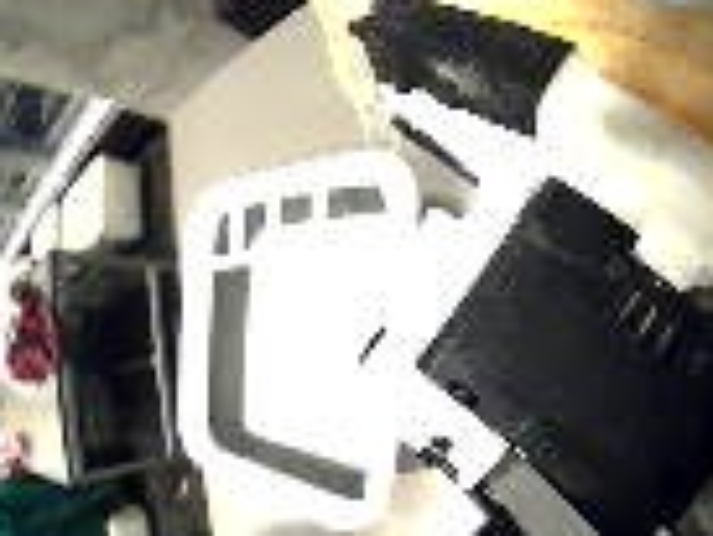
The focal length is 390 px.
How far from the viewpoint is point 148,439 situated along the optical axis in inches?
70.29

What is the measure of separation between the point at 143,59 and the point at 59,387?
4.192 feet

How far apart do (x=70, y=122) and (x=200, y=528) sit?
9.361 feet

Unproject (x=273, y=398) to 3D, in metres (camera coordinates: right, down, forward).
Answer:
(-0.116, 0.184, 0.527)

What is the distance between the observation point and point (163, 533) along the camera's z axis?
1.671 metres

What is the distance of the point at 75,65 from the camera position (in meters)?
1.129

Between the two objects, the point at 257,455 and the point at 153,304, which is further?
the point at 153,304

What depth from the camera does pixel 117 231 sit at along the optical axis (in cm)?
179.6

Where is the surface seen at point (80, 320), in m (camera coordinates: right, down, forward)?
(-1.954, 0.292, 2.341)

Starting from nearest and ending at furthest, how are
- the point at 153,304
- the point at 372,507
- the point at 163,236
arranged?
the point at 372,507 < the point at 153,304 < the point at 163,236

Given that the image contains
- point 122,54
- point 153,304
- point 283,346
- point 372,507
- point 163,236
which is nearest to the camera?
point 372,507

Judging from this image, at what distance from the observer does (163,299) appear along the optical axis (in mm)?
1890

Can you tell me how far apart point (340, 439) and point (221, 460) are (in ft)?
0.542

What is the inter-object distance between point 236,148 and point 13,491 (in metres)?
1.936

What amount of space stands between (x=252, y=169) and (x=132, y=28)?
1025 mm

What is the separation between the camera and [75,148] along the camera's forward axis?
6.863ft

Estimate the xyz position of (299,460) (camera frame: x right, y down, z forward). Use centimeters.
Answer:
(-6.7, 24.5, 45.7)

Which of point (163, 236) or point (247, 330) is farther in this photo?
point (163, 236)

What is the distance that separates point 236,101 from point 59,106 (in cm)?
289.0

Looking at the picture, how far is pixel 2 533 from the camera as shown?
102.9cm

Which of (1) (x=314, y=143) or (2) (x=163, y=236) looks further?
(2) (x=163, y=236)

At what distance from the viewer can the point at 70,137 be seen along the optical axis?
87.22 inches

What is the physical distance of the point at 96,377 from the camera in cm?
211.8
